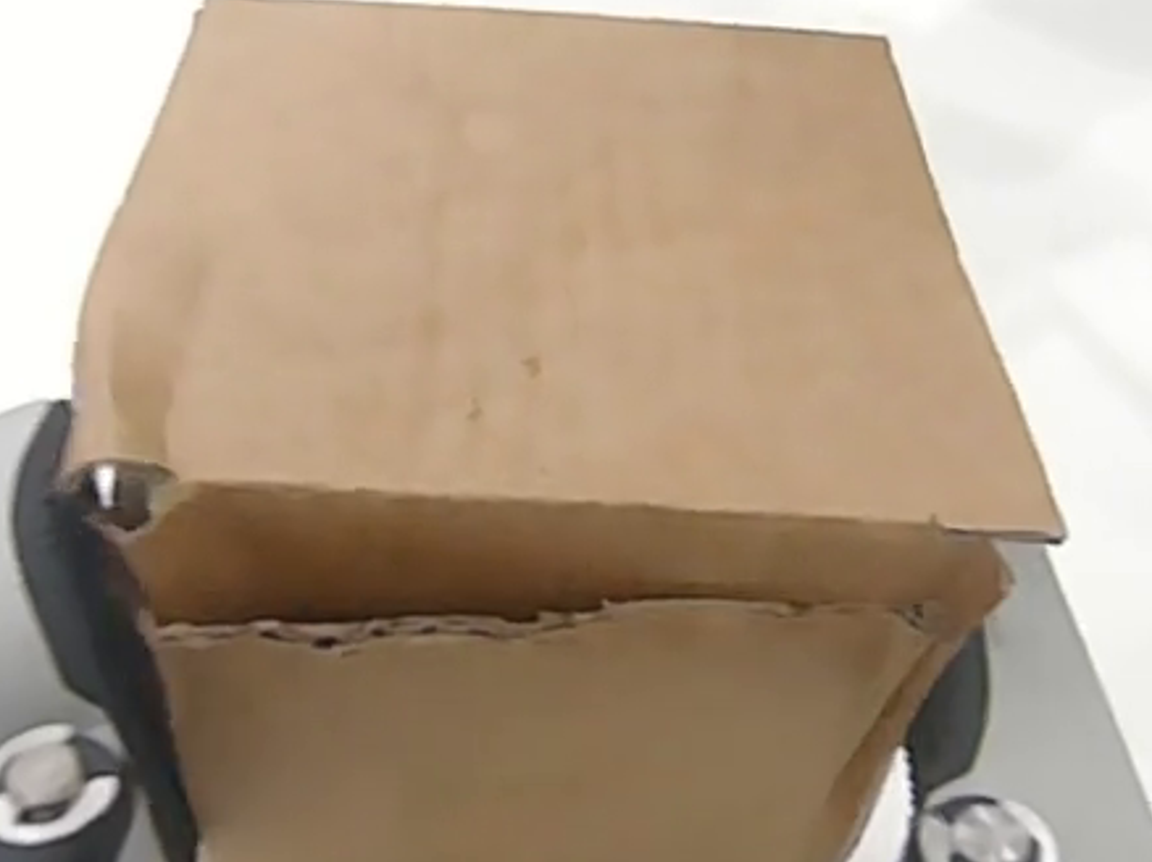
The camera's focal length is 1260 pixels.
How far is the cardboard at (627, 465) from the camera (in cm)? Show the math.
Actual span ≈ 7.6 cm
Edges: (74, 460), (1039, 469)
Span in pixels = √((1039 − 74)² + (469 − 460)²) = 965 px
Depth = focal length × actual span ÷ span in pixels = 1260 × 7.6 ÷ 965 = 9.9 cm
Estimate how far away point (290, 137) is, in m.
0.125
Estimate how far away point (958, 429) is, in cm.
10.4
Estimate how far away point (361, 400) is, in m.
0.102
